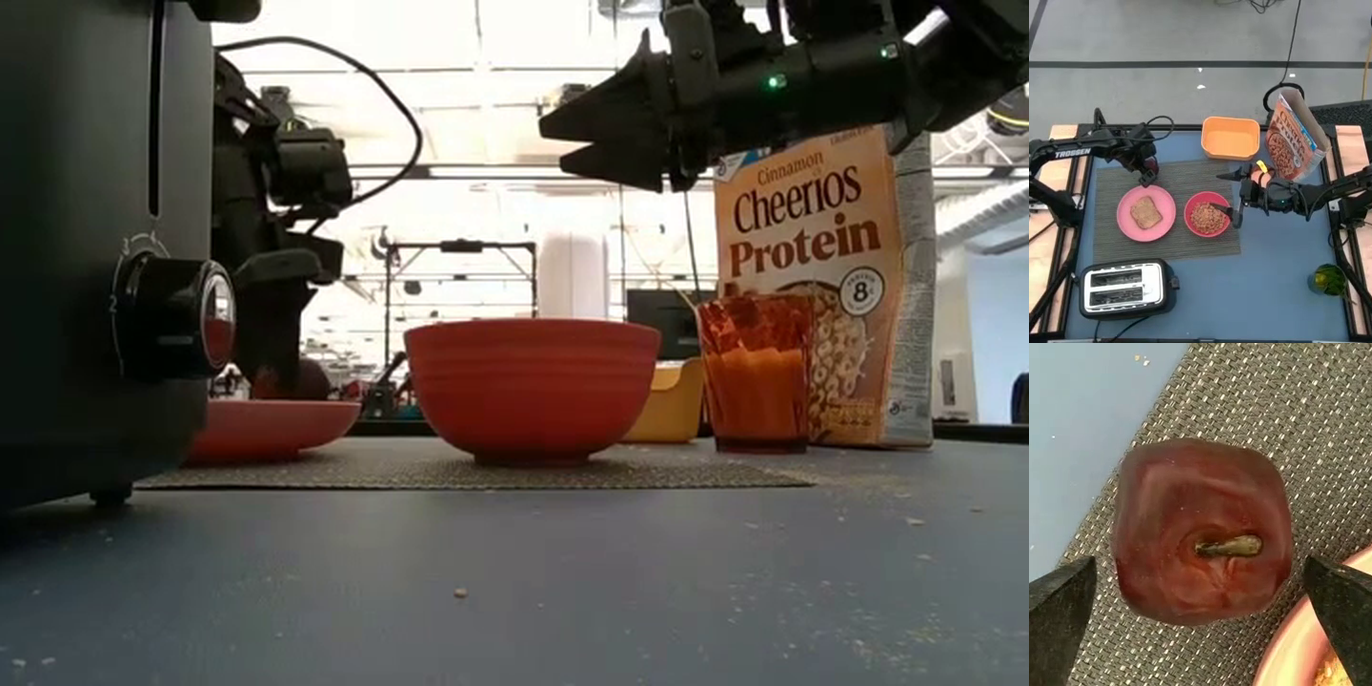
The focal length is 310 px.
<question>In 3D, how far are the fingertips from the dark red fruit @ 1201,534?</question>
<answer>Distance is 3 cm.</answer>
